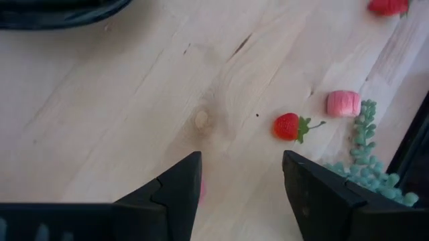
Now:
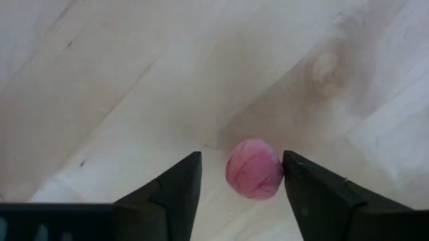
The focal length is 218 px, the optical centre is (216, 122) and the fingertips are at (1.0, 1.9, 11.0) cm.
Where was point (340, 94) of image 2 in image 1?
[214, 131]
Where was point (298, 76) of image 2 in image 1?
[189, 127]
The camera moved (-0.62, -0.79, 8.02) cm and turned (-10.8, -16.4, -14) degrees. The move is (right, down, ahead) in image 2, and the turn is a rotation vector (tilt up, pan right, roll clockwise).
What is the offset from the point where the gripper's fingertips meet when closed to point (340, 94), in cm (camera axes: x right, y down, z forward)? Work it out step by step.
Match in image 1: (214, 131)
Lens distortion: small
Corrected for the turn = (214, 131) rotated by (10.8, 16.4, 14) degrees = (281, 96)
Parallax in x = 281 - 340 = -59 px
Pixels from centre = 281 - 216 = 65 px
Depth = (focal length * move right - pixels from centre * move ahead) / parallax = (218 * (-0.62) - 65 * 8.02) / (-59) = (-135.16 - 521.3) / (-59) = -656.46 / (-59) = 11.1 cm
Right of the camera = (x - centre x) * depth / focal length = (340 - 216) * 11.1 / 218 = 6.3 cm
Down from the camera = (y - centre y) * depth / focal length = (94 - 122) * 11.1 / 218 = -1.4 cm
Offset = (right, down, depth) - fingertips = (6.3, -1.4, 11.1) - (1.0, 1.9, 11.0) = (5.3, -3.3, 0.1) cm
Between the fingers? no
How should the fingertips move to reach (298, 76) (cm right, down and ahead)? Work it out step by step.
Match in image 1: (189, 127)
Lens distortion: small
Corrected for the turn = (189, 127) rotated by (10.8, 16.4, 14) degrees = (256, 87)
Parallax in x = 256 - 298 = -42 px
Pixels from centre = 256 - 216 = 40 px
Depth = (focal length * move right - pixels from centre * move ahead) / parallax = (218 * (-0.62) - 40 * 8.02) / (-42) = (-135.16 - 320.8) / (-42) = -455.96 / (-42) = 10.9 cm
Right of the camera = (x - centre x) * depth / focal length = (298 - 216) * 10.9 / 218 = 4.1 cm
Down from the camera = (y - centre y) * depth / focal length = (76 - 122) * 10.9 / 218 = -2.3 cm
Offset = (right, down, depth) - fingertips = (4.1, -2.3, 10.9) - (1.0, 1.9, 11.0) = (3.1, -4.2, -0.1) cm
Between the fingers? no
